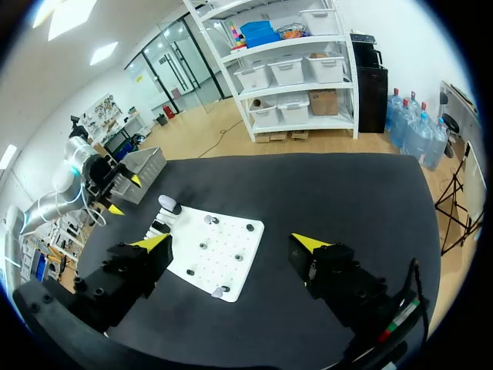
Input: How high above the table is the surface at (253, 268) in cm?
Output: approx. 0.0 centimetres
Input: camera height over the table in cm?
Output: approx. 27.2 centimetres
